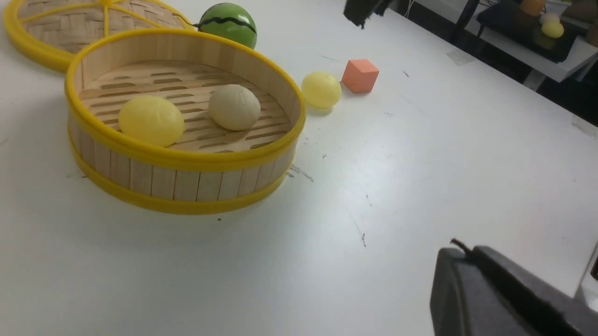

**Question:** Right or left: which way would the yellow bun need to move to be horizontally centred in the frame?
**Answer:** right

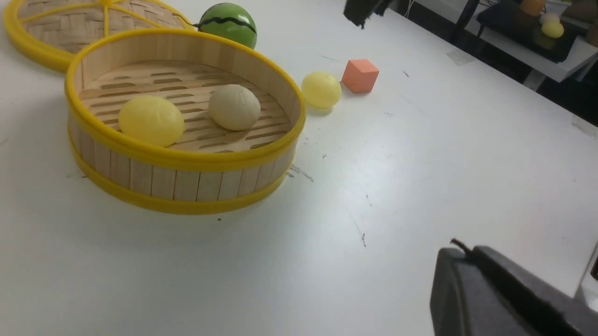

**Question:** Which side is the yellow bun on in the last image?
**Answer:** left

